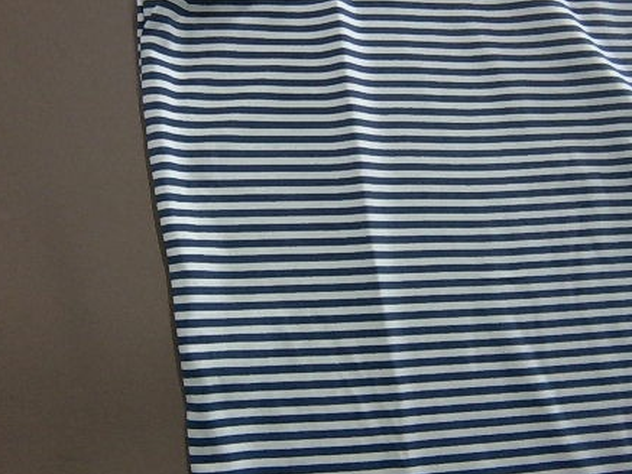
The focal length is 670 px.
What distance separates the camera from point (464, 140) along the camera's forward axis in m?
0.288

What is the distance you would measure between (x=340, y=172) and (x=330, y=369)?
7.9 cm

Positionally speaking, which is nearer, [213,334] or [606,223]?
[213,334]

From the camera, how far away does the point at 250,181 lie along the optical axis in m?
0.271

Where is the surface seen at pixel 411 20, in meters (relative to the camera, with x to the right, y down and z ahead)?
(0.042, -0.095, 0.292)

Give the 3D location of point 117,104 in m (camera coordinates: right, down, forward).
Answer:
(-0.080, -0.053, 0.268)

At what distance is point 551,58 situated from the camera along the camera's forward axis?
0.978 ft

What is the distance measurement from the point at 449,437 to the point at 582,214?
0.110 metres

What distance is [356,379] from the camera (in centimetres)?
26.4

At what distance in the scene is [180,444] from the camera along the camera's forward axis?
25.2 cm

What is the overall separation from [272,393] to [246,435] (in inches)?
0.70

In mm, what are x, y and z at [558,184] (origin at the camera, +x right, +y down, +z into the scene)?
(104, -23, 290)

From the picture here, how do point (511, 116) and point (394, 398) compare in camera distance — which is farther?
point (511, 116)

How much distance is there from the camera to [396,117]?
0.933ft

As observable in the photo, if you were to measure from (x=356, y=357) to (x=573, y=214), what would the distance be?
112mm

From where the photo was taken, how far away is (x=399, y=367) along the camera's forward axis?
267 millimetres

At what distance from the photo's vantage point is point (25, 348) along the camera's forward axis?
0.247 m

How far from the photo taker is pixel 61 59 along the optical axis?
10.50 inches

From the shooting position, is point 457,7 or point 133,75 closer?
point 133,75

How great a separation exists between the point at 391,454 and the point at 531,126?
0.492 ft
